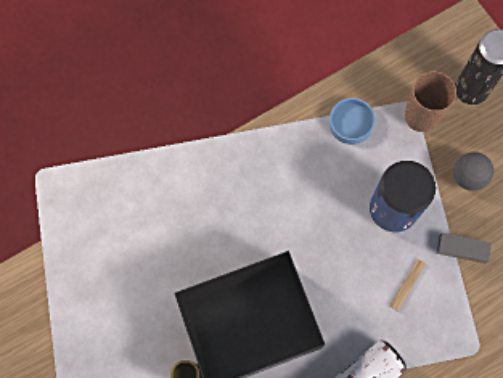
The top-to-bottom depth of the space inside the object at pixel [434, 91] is 8 centimetres.
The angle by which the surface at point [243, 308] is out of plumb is 90°.
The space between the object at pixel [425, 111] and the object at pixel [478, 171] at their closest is 6 centimetres.
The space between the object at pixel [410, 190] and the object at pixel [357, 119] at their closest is 8 centimetres.
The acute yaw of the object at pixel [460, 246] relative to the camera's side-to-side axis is 13°.
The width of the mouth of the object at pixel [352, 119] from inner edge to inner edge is 6 centimetres.
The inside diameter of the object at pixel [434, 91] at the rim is 6 centimetres.
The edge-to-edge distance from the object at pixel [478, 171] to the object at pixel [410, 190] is 6 centimetres.
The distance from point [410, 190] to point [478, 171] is 13 centimetres.
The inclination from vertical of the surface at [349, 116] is 90°.
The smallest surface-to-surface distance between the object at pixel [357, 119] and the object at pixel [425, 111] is 5 centimetres.
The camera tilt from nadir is 18°.
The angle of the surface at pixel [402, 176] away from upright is 90°.
